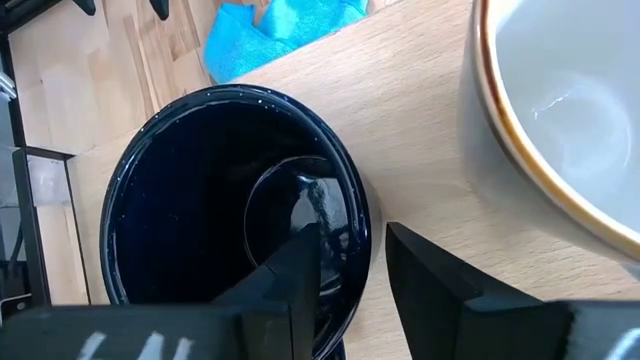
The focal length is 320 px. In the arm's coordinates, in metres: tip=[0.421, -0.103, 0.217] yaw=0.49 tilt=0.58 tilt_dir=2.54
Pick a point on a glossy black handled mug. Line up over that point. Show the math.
Glossy black handled mug: pixel (235, 209)
Where the gripper would land: (356, 235)
Offset right in the image ≈ -0.075 m
Offset up in the image ≈ 0.013 m
Image right, in the arm's axes = (cos(yaw), sin(yaw)) = (cos(0.49), sin(0.49)) = (0.882, 0.471)
Image up, in the arm's axes = (-sin(yaw), cos(yaw)) = (-0.471, 0.882)
Move = offset right × image right + offset up × image up = -0.075 × (0.882, 0.471) + 0.013 × (-0.471, 0.882) = (-0.072, -0.024) m
Goal = tip + move = (0.421, -0.103) + (-0.072, -0.024) = (0.349, -0.127) m
Distance to move = √((-0.072)² + (-0.024)²) = 0.076 m
Lined up before moving (within 0.02 m)? 0.076 ≥ 0.02, so no
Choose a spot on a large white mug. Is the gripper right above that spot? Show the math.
Large white mug: pixel (560, 110)
Where the gripper would land: (356, 235)
Offset right in the image ≈ 0.092 m
Offset up in the image ≈ 0.062 m
Image right, in the arm's axes = (cos(yaw), sin(yaw)) = (cos(0.49), sin(0.49)) = (0.882, 0.471)
Image up, in the arm's axes = (-sin(yaw), cos(yaw)) = (-0.471, 0.882)
Move = offset right × image right + offset up × image up = 0.092 × (0.882, 0.471) + 0.062 × (-0.471, 0.882) = (0.052, 0.098) m
Goal = tip + move = (0.421, -0.103) + (0.052, 0.098) = (0.473, -0.005) m
Distance to move = √(0.052² + 0.098²) = 0.111 m
Lined up (within 0.02 m)? 0.111 ≥ 0.02, so no
